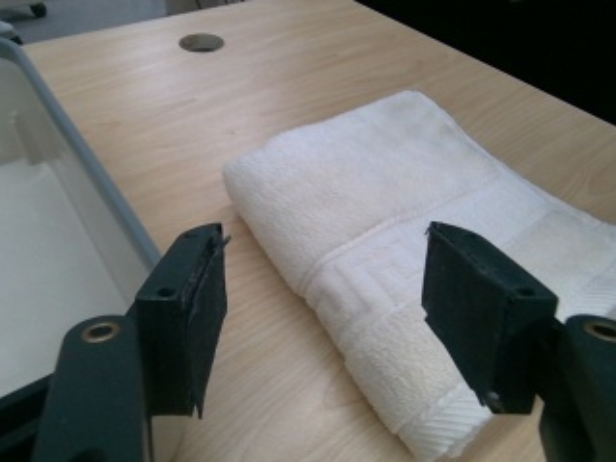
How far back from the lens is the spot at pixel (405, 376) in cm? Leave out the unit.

17.7

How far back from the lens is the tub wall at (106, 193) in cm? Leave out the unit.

16.0

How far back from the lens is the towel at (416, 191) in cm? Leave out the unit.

24.6

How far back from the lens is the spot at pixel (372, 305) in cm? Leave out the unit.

19.8

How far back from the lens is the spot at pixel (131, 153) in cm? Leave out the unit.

31.4

